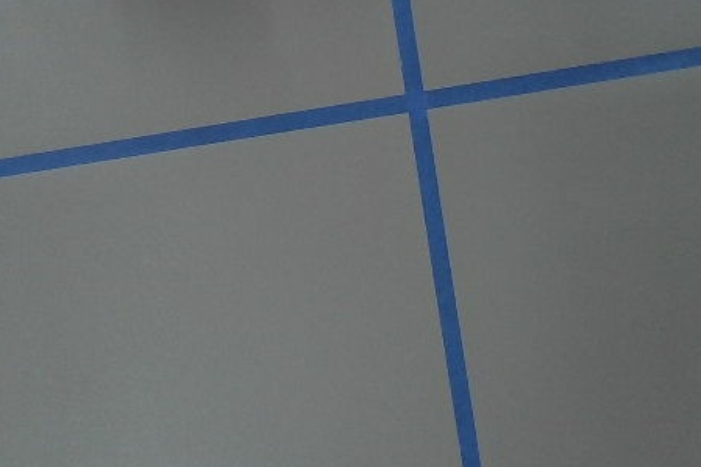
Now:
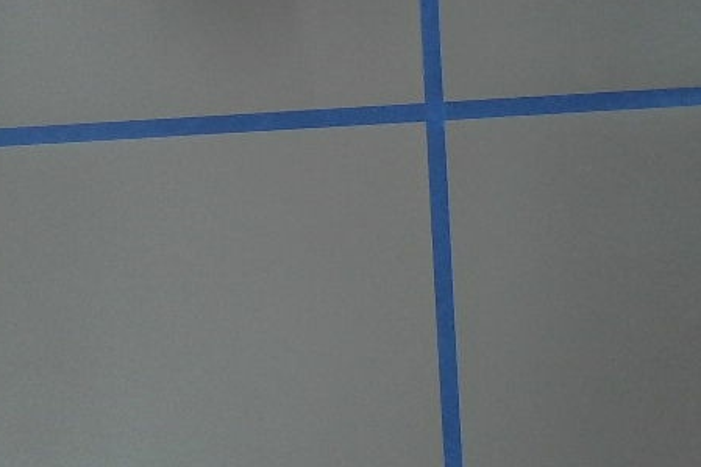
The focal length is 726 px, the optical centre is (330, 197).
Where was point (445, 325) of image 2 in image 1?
[448, 314]
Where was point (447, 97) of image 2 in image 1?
[427, 86]
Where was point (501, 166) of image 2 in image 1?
[488, 149]
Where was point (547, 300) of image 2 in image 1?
[547, 279]
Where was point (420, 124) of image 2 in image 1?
[403, 115]
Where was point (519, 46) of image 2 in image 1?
[494, 27]
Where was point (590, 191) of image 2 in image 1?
[580, 165]
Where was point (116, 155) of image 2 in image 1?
[103, 176]
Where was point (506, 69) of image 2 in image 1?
[483, 52]
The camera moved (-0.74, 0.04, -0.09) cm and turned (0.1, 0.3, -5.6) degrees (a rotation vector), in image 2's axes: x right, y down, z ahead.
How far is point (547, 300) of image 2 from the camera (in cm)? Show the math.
In image 1: (547, 279)
Lens distortion: small
Corrected for the turn = (547, 279) rotated by (-0.1, -0.3, 5.6) degrees = (534, 301)
Shift in x = 534 - 547 = -13 px
Pixels from centre = 534 - 330 = 204 px
Depth = (focal length · move right - pixels from centre · move ahead) / shift = (726 · (-0.74) - 204 · (-0.09)) / (-13) = (-537.24 - (-18.36)) / (-13) = -518.88 / (-13) = 39.9 cm
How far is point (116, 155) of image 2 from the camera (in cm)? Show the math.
In image 1: (103, 176)
Lens distortion: small
Corrected for the turn = (103, 176) rotated by (-0.1, -0.3, 5.6) degrees = (102, 155)
Shift in x = 102 - 116 = -14 px
Pixels from centre = 102 - 330 = -228 px
Depth = (focal length · move right - pixels from centre · move ahead) / shift = (726 · (-0.74) - (-228) · (-0.09)) / (-14) = (-537.24 - 20.52) / (-14) = -557.76 / (-14) = 39.8 cm
